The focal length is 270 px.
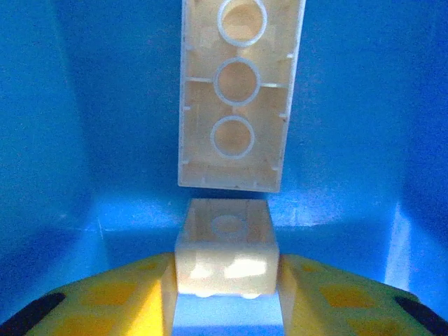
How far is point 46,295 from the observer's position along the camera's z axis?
0.062 metres

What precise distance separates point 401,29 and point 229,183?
0.078m

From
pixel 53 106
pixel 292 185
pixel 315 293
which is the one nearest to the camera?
pixel 315 293

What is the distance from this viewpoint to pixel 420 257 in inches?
3.99

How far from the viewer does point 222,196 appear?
0.110 metres

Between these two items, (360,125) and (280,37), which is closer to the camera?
(280,37)

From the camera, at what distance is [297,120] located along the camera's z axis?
0.330ft

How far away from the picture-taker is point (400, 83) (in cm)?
9.6

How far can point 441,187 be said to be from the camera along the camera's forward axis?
0.090 meters

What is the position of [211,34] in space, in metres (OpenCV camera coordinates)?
(-0.003, -0.038, 0.077)

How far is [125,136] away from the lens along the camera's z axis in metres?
0.104

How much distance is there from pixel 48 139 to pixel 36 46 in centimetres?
2.8

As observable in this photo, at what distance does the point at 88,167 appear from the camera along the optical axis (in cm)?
10.7

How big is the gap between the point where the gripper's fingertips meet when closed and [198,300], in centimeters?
4.9

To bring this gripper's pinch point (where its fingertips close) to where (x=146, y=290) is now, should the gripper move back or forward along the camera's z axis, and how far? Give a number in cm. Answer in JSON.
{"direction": "back", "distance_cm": 2.9}

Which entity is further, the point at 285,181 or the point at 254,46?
the point at 285,181

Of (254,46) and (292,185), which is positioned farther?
(292,185)

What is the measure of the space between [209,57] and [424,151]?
0.082 metres

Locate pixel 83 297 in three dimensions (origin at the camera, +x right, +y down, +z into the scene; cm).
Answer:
(-3.2, 3.0, 6.2)

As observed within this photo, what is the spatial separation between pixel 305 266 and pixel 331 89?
6.1 cm

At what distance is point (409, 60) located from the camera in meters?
0.093

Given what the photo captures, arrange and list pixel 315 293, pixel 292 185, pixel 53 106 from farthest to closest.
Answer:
1. pixel 292 185
2. pixel 53 106
3. pixel 315 293

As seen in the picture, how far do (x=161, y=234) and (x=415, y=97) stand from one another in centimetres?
11.2

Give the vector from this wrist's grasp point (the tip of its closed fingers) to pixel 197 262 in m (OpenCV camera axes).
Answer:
(-0.010, -0.005, -0.008)

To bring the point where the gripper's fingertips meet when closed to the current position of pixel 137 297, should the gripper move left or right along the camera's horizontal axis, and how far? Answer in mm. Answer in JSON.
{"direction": "left", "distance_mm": 21}

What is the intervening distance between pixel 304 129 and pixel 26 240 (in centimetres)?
9.6

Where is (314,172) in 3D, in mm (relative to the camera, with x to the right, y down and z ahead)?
(35, 2, 107)
